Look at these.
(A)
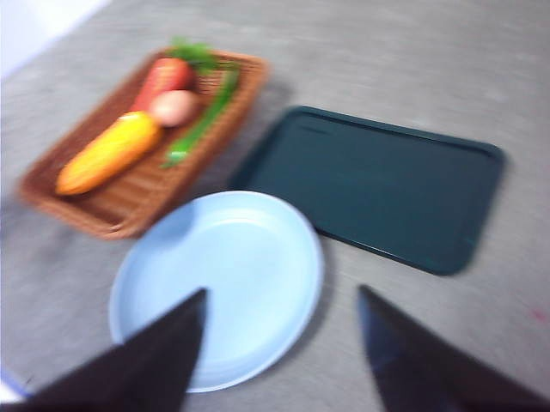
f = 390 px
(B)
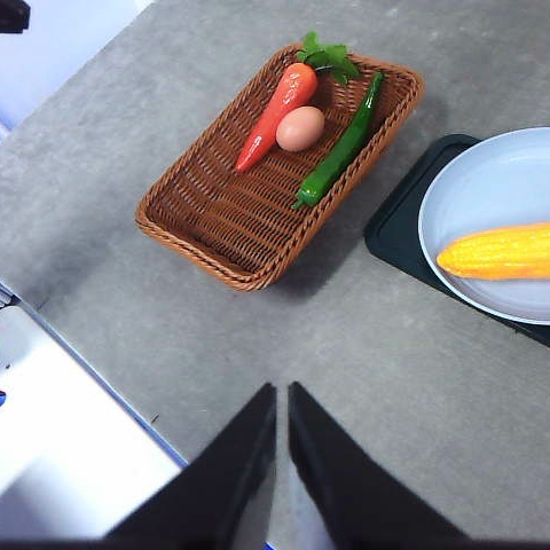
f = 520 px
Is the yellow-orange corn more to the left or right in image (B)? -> right
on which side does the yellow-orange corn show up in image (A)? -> left
